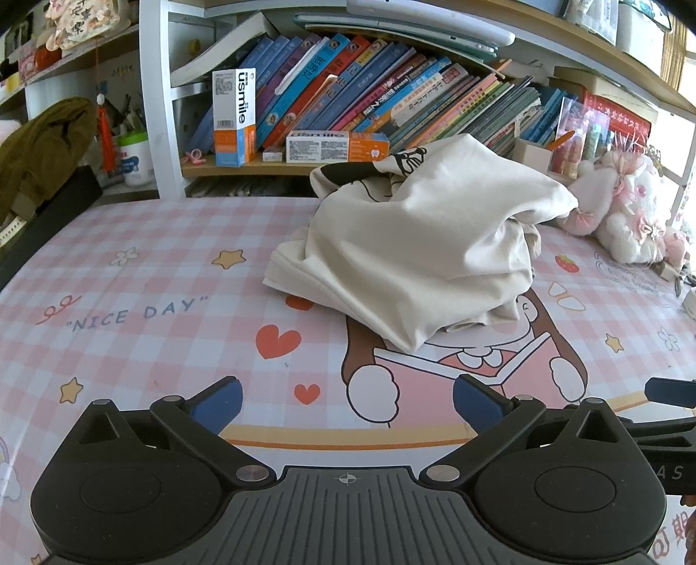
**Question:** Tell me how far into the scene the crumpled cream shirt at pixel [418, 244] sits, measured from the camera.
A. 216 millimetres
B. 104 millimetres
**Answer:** A

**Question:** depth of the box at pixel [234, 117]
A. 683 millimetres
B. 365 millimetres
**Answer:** B

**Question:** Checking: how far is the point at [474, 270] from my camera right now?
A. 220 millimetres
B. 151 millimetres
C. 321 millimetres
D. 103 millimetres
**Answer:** A

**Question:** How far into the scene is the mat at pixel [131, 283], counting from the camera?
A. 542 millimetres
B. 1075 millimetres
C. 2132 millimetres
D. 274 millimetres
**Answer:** D

